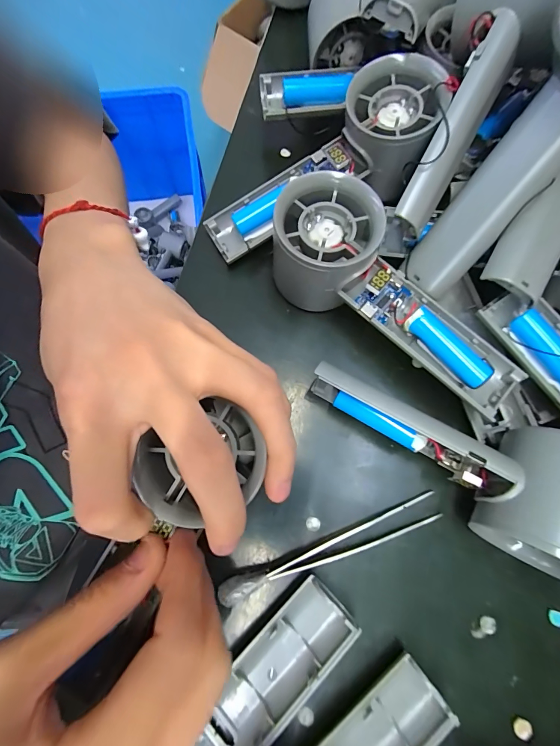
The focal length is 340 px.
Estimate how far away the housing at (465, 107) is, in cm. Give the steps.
Edges: (515, 13), (409, 228)
Physical size ≈ 12.8 cm
Size in the image = √((515 − 409)² + (228 − 13)²) = 240 px
Distance = focal length × physical size ÷ size in the image = 340 × 12.8 ÷ 240 = 18.1 cm
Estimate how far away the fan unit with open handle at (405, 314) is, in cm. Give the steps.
Edges: (293, 178), (493, 419)
Physical size ≈ 17.5 cm
Size in the image = √((493 − 293)² + (419 − 178)²) = 313 px
Distance = focal length × physical size ÷ size in the image = 340 × 17.5 ÷ 313 = 19.0 cm
